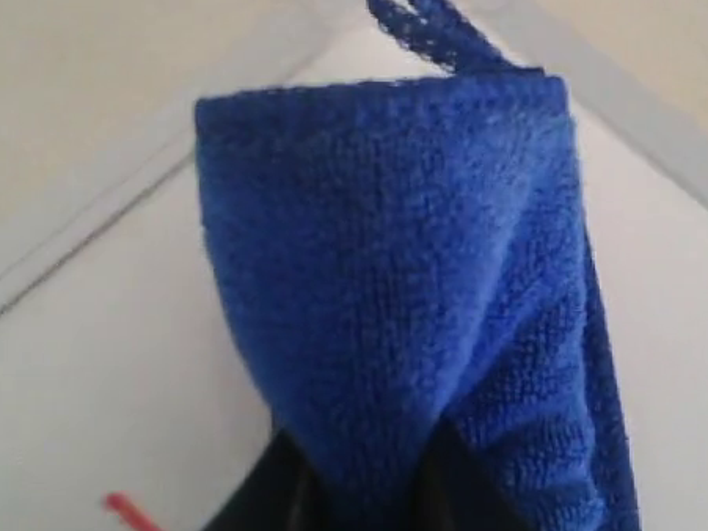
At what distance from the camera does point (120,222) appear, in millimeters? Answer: about 159 millimeters
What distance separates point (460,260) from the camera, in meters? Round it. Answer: about 0.09 meters
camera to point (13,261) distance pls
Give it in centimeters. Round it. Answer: about 15 centimeters
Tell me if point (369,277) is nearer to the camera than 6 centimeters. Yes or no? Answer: no
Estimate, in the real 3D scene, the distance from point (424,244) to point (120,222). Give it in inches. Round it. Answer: about 4 inches
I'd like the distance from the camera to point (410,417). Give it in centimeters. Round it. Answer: about 9 centimeters
